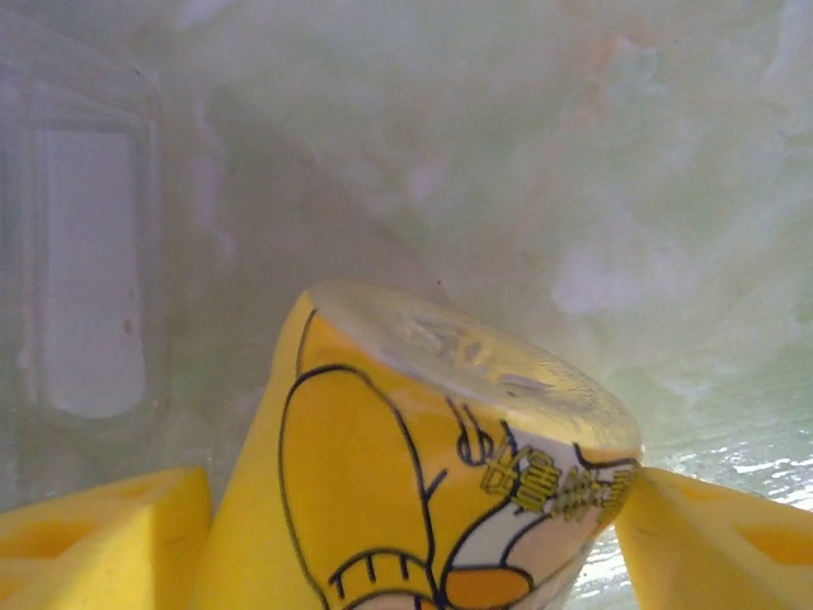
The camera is 13cm above the tabletop.
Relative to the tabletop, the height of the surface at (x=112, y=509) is 6cm.
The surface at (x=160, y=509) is 6cm above the tabletop.
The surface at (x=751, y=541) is 6cm above the tabletop.
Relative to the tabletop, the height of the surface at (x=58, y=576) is 8cm.
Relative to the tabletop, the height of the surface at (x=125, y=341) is 0cm.
